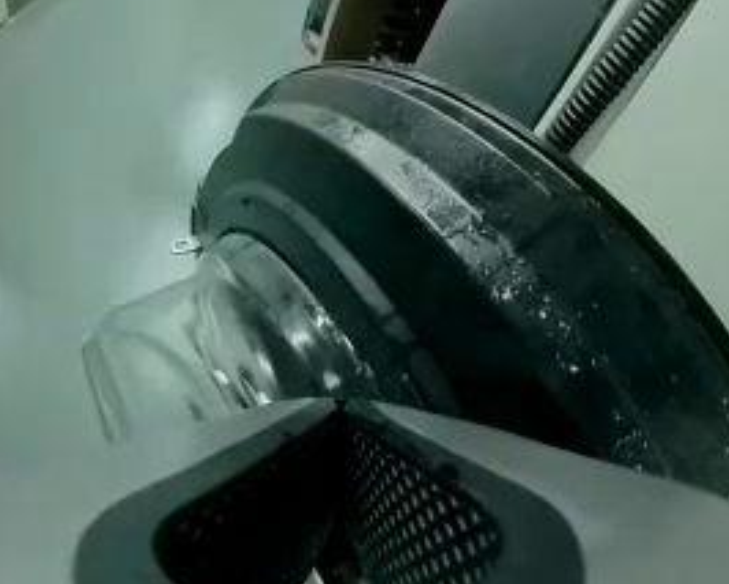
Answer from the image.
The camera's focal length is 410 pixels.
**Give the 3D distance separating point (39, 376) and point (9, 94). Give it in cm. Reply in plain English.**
approx 82.7 centimeters

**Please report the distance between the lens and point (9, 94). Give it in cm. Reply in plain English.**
Roughly 83.0 centimeters from the viewpoint.

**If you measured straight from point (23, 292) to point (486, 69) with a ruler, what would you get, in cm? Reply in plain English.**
~86.5 centimeters

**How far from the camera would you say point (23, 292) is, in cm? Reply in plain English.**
About 65.4 centimeters from the camera.

